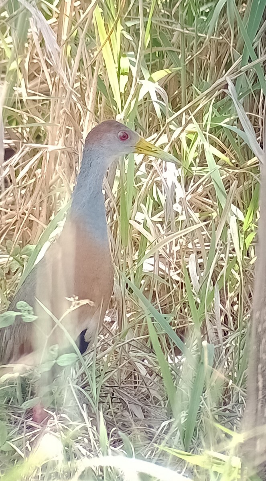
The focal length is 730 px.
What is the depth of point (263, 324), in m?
0.757
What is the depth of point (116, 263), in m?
0.941
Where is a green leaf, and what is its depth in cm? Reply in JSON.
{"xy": [108, 57], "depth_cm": 90.8}
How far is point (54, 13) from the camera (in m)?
0.905
